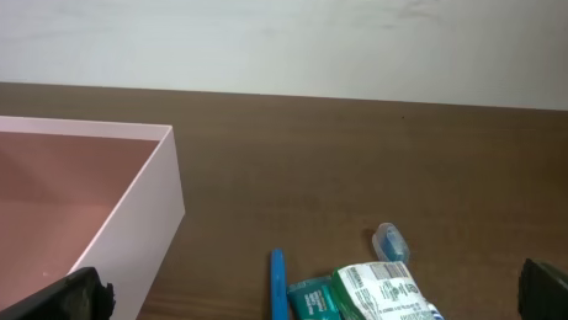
Can you measure point (99, 297) to the container at pixel (139, 229) (centimeters)? Tell me briefly.
19.6 cm
What is the distance between the camera and the container at pixel (139, 229) (centimeters)? Answer in a sentence.
It's roughly 28.0 cm from the lens.
Report the depth value at point (494, 191). (Unit: centimeters) Answer in a sentence.
Its depth is about 41.3 cm.
From this vantage point, how far off is point (99, 297) (centimeters)? Answer in a sentence.
I'd say 9.4 cm.
Range to point (537, 138) (centimeters)? Tell me briefly.
About 51.5 cm from the camera.
Point (203, 60) from point (403, 318), distance (centimeters)? Tell me briefly.
Close to 47.9 cm.
What depth would a depth sensor at the camera report for point (203, 60) (centimeters)? Tell me briefly.
Looks like 60.7 cm.
